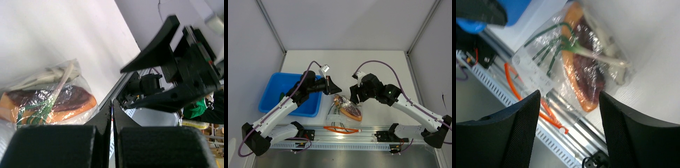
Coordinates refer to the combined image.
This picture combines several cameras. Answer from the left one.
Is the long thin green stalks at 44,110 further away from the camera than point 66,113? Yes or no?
No.
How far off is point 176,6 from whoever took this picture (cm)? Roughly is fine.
60 centimetres.
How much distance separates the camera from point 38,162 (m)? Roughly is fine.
0.03 metres.
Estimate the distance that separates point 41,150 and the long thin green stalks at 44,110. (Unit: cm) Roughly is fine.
29 centimetres.
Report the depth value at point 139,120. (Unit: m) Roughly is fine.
0.61 metres.
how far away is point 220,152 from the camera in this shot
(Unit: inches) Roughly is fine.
131 inches.
